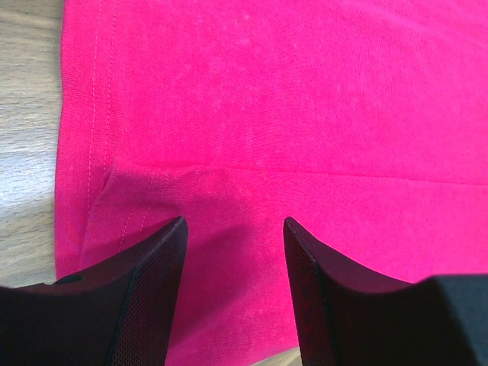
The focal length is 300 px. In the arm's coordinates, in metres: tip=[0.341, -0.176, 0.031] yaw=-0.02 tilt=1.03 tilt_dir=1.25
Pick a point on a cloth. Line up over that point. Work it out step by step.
Cloth: at (238, 116)
Where the gripper would land: (222, 223)
Error right in the image ≈ 0.009 m
Error up in the image ≈ 0.060 m
Image right, in the arm's axes = (cos(yaw), sin(yaw)) = (cos(-0.02), sin(-0.02)) = (1.000, -0.020)
Image up, in the arm's axes = (-sin(yaw), cos(yaw)) = (0.020, 1.000)
Move = error right · image right + error up · image up = 0.009 · (1.000, -0.020) + 0.060 · (0.020, 1.000) = (0.010, 0.060) m
Target = tip + move = (0.341, -0.176) + (0.010, 0.060) = (0.351, -0.116) m
Distance to move = √(0.010² + 0.060²) = 0.061 m
Lined up to begin with (within 0.02 m)? 0.061 ≥ 0.02, so no
